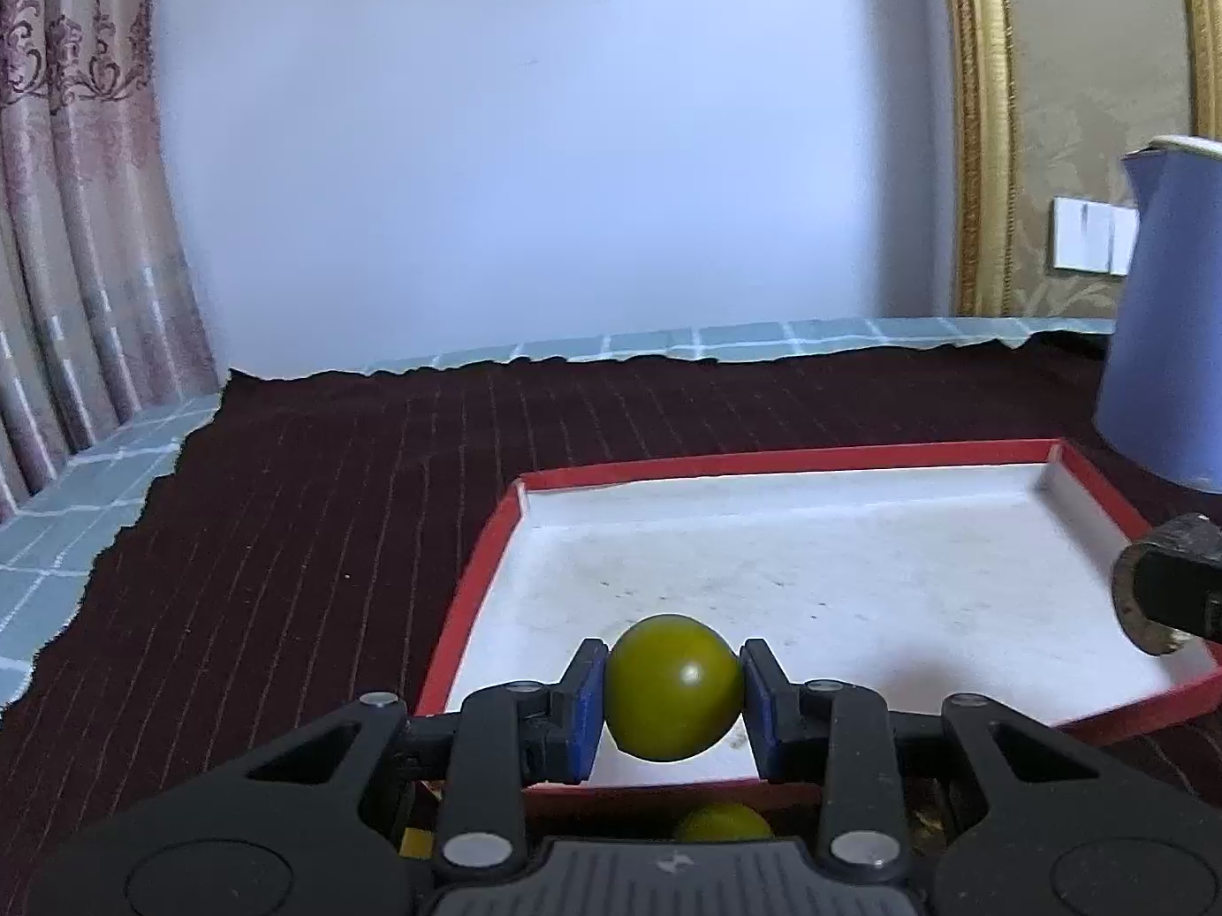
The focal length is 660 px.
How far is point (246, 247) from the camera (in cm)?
85.3
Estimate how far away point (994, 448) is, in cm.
33.8
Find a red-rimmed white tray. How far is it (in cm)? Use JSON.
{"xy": [917, 572], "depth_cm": 30.0}
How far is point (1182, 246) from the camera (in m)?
0.300
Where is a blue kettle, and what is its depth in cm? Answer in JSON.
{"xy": [1202, 373], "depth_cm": 31.5}
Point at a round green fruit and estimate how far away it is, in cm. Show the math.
Pixel: (671, 676)
Edge pixels: (673, 615), (673, 760)
Apparent span = 760 - 615 = 145 px
True span ≈ 3.1 cm
Depth = focal length × true span / apparent span = 660 × 3.1 / 145 = 14.1 cm
